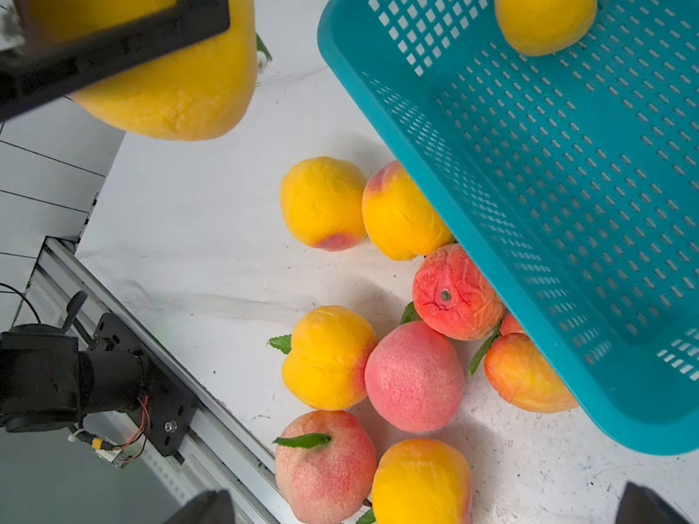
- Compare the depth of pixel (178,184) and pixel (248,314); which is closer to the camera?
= pixel (248,314)
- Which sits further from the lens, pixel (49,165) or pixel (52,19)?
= pixel (49,165)
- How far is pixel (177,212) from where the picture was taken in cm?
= 55.4
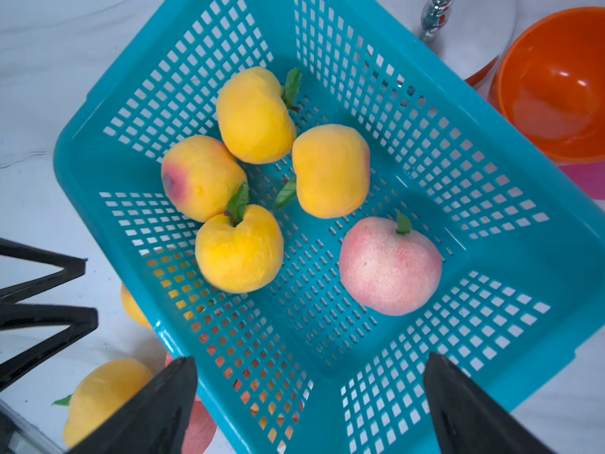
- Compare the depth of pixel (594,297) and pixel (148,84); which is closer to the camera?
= pixel (594,297)
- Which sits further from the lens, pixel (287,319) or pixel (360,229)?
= pixel (287,319)
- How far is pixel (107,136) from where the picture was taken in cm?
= 23.3
